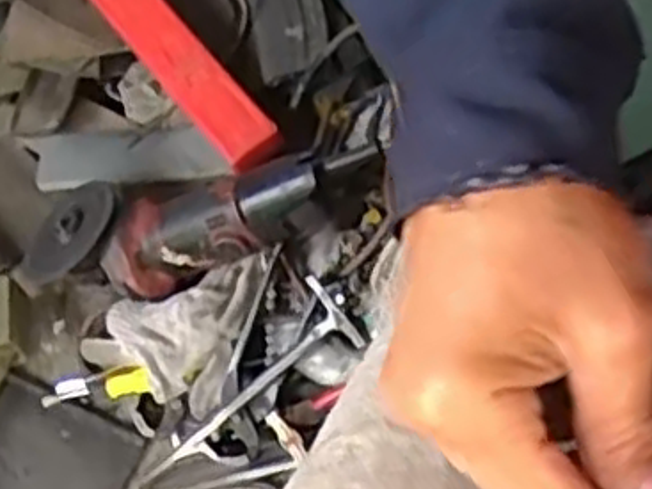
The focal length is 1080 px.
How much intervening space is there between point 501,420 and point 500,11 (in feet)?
0.371

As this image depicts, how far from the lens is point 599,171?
0.301 m

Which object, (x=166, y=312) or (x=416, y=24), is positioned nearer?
(x=416, y=24)

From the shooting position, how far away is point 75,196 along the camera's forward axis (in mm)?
825

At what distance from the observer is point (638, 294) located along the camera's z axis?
28.7 cm

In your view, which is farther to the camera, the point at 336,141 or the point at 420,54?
the point at 336,141

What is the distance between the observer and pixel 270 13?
0.839m

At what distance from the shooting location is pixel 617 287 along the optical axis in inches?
11.25

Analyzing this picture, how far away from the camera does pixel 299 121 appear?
0.822 meters

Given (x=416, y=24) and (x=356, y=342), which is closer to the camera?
(x=416, y=24)

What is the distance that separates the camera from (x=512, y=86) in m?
0.303

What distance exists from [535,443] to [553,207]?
0.206 ft

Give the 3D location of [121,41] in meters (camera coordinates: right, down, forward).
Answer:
(-0.167, -0.165, 0.876)

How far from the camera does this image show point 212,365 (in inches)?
30.61

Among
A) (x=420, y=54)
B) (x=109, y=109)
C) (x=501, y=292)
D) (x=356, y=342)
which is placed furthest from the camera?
(x=109, y=109)

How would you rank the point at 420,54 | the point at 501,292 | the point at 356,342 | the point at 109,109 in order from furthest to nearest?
the point at 109,109, the point at 356,342, the point at 420,54, the point at 501,292

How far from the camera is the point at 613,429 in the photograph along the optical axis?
0.294 meters

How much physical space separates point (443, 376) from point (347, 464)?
8.4 centimetres

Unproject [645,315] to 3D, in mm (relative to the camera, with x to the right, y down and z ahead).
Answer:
(84, 19, 285)

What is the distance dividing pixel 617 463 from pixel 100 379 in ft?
1.869

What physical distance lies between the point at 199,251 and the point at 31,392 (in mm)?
187

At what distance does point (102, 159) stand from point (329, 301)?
0.227 metres

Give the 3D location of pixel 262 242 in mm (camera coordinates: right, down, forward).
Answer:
(-46, -1, 768)
